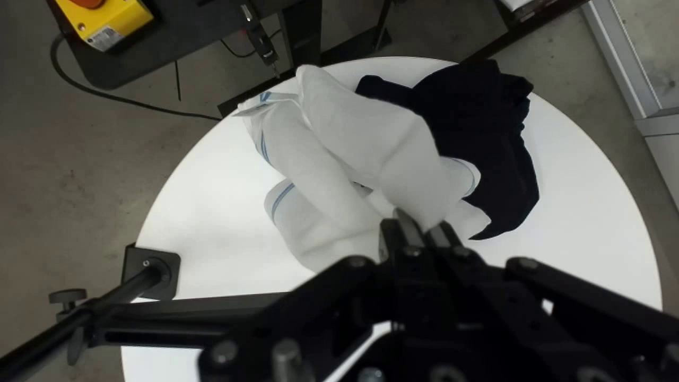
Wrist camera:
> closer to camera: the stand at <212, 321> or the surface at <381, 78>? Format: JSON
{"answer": "stand at <212, 321>"}
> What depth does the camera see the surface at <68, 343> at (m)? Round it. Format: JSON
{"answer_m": 0.37}
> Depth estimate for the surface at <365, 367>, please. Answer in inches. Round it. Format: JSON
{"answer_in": 3}
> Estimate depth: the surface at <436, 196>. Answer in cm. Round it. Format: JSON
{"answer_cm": 16}
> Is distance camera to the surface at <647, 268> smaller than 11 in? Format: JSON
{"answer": false}
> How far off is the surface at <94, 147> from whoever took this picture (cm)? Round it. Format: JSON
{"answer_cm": 131}
